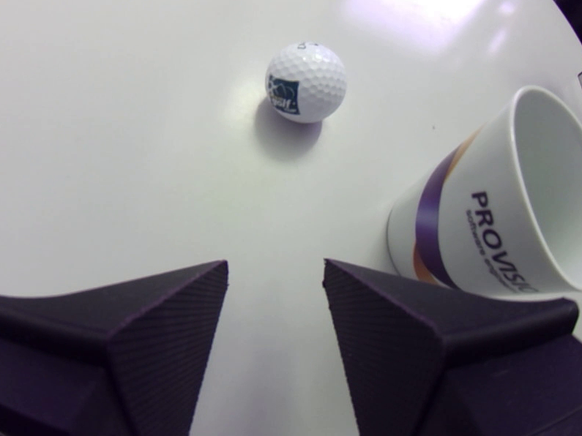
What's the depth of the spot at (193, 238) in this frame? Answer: 15.5 cm from the camera.
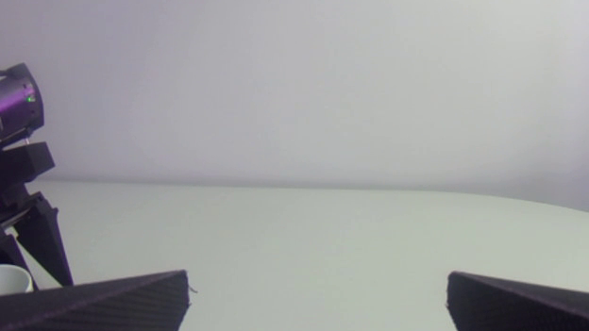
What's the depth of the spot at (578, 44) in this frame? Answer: 67.2 cm from the camera.
